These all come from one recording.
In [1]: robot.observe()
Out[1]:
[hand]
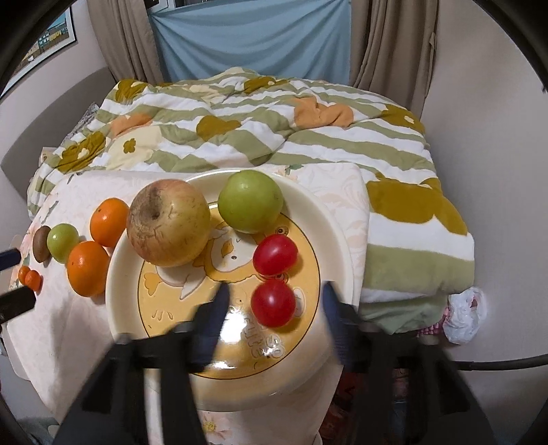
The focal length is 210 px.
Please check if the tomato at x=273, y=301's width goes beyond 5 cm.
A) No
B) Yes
A
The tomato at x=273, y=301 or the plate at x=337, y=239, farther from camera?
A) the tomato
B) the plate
B
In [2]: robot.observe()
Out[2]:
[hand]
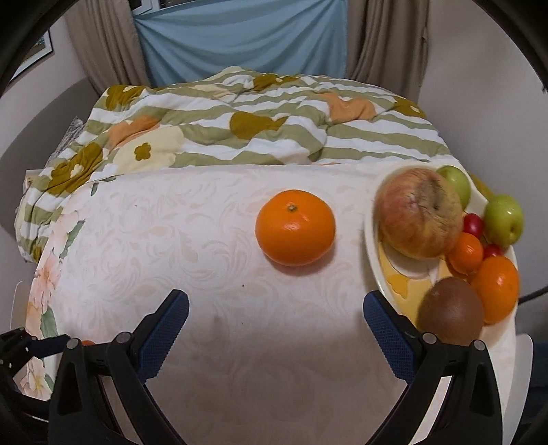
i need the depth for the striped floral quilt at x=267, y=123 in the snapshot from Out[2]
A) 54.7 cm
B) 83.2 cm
A
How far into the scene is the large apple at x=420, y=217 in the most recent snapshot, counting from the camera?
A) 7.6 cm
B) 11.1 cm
B
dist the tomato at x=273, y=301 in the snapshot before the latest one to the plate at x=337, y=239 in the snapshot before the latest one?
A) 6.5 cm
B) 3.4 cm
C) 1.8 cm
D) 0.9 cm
A
